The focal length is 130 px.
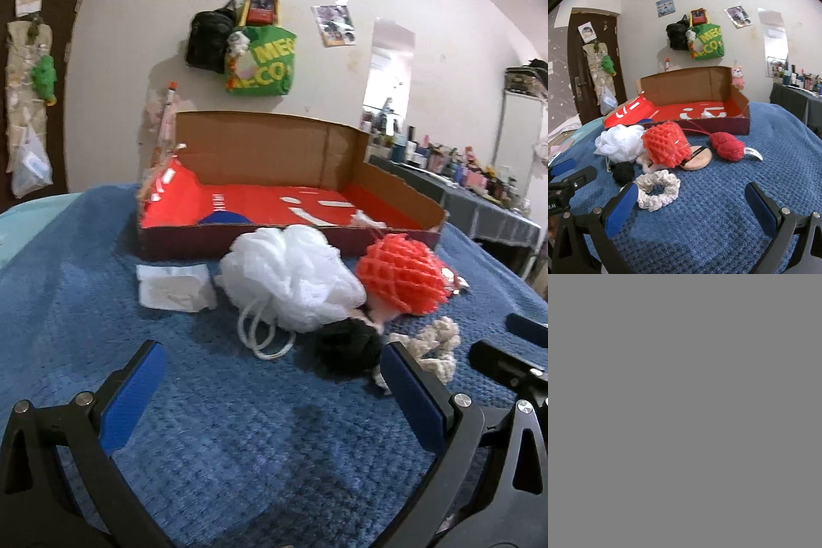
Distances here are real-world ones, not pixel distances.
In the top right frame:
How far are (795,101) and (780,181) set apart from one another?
0.93 m

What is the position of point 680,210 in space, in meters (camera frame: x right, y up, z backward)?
(-0.005, -0.081, -0.127)

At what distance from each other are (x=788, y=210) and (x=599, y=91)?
1.54 meters

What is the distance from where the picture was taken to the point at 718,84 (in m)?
0.44

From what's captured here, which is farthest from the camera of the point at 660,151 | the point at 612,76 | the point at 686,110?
the point at 612,76

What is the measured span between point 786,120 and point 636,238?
418mm

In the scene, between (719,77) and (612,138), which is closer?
(612,138)

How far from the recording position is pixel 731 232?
0.303ft

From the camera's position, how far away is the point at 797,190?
10.7 cm

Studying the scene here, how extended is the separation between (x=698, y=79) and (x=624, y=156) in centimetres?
38.2

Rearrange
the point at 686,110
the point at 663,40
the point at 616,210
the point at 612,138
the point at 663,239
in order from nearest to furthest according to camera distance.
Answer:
the point at 616,210
the point at 663,239
the point at 612,138
the point at 686,110
the point at 663,40

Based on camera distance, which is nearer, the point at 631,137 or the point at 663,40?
the point at 631,137

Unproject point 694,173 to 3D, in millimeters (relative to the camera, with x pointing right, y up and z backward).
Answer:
(13, -52, -176)

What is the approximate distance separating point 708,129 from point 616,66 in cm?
168.9

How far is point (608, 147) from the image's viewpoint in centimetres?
18.0

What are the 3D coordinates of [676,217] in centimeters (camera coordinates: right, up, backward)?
(-1.1, -8.6, -12.0)

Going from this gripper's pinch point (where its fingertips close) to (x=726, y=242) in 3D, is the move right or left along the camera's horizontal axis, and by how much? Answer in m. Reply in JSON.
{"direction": "right", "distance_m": 0.030}

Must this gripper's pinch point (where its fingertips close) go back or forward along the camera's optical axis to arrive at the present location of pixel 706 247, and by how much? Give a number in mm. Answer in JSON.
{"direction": "back", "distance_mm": 42}

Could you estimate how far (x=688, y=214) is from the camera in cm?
12.1

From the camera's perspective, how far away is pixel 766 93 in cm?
115.9

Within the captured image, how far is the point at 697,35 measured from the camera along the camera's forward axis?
3.023ft

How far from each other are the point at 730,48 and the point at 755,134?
1242mm

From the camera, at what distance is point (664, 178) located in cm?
13.5

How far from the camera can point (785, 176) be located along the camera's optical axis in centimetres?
13.3

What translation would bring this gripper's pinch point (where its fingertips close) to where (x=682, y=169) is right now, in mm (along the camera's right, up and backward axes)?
(-11, -2, -61)

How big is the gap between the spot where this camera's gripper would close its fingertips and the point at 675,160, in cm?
3.9
